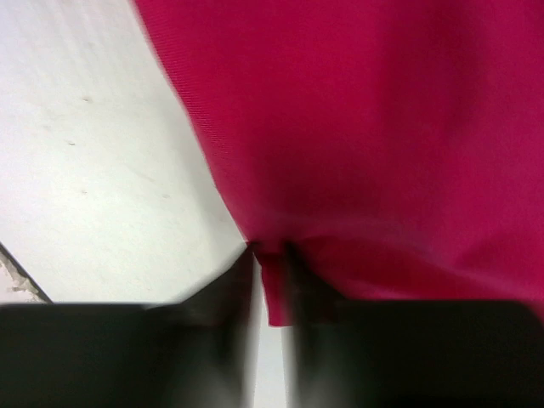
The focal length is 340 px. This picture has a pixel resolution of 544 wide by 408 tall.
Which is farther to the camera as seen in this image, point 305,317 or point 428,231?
point 428,231

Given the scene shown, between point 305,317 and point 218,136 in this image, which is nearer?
point 305,317

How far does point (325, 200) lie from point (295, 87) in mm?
43

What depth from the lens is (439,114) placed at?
10.4cm

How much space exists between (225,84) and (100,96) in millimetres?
51

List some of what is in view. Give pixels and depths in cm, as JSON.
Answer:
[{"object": "cloth", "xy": [365, 127], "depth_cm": 11.0}]

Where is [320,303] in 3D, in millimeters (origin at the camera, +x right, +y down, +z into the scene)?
(12, 24, 80)

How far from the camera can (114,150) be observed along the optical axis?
139mm

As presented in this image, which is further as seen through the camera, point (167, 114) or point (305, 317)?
point (167, 114)

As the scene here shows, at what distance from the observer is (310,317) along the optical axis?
0.067 m

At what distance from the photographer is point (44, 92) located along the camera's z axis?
12.8 centimetres

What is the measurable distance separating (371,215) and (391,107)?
0.041 meters

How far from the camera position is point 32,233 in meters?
0.182

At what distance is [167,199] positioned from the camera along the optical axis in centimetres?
15.0

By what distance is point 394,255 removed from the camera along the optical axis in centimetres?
13.7

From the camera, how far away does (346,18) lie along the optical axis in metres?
0.092

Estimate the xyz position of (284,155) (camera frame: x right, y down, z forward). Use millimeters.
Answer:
(6, -17, 121)

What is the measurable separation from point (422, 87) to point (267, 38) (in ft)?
0.161
